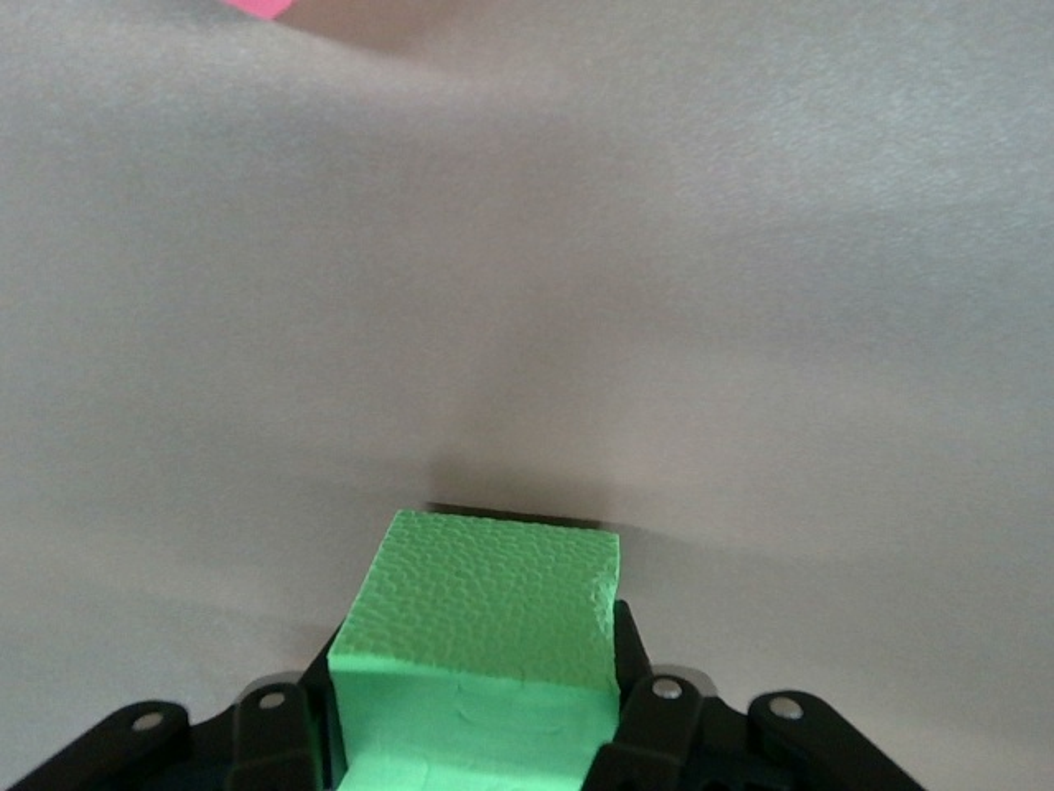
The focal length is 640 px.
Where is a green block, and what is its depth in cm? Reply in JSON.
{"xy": [473, 650], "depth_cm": 12.2}
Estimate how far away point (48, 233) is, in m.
0.166
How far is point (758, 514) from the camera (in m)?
0.174
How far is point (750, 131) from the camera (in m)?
0.141
